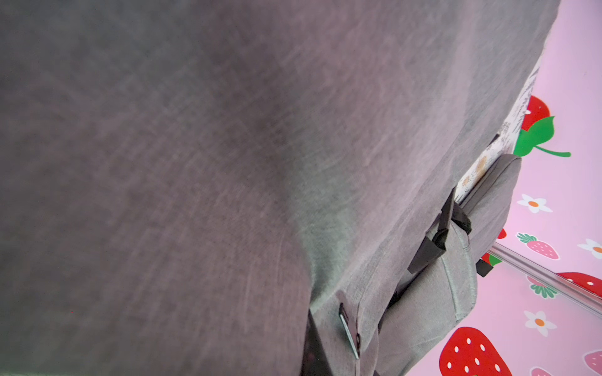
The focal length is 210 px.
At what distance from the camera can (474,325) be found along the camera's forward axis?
66.1 cm

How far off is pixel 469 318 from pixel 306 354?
0.887 meters

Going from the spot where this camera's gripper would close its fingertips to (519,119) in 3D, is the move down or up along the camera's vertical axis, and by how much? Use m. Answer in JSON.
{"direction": "up", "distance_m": 0.171}

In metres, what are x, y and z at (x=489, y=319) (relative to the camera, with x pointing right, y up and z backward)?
(0.604, -0.371, -0.652)

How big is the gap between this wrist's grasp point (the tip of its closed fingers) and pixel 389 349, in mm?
297

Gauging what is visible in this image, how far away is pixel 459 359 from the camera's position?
640 mm

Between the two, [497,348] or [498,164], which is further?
[497,348]

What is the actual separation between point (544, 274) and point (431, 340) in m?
0.573

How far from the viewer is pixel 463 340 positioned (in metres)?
0.656

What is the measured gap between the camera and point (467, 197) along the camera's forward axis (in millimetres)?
394

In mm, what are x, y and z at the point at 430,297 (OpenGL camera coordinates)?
(191, -139, -296)

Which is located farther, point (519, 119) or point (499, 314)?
point (499, 314)

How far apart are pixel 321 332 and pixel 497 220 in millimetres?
549

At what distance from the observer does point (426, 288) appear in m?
0.281

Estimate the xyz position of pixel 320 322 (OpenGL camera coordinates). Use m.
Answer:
(0.015, -0.073, -0.126)

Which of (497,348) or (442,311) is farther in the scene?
(497,348)

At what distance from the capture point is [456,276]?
30.7 cm

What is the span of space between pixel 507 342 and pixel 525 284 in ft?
0.570

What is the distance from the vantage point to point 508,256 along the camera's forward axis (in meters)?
0.693

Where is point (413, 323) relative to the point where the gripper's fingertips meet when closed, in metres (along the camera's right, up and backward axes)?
(0.172, -0.128, -0.210)

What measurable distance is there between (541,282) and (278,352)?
96.6 centimetres

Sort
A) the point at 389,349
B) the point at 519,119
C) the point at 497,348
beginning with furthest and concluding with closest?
the point at 497,348, the point at 519,119, the point at 389,349

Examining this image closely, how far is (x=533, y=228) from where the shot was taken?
59.0 centimetres

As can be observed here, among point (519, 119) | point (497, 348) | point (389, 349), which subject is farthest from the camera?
point (497, 348)

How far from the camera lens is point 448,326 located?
0.381 metres

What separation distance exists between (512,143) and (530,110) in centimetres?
6.4
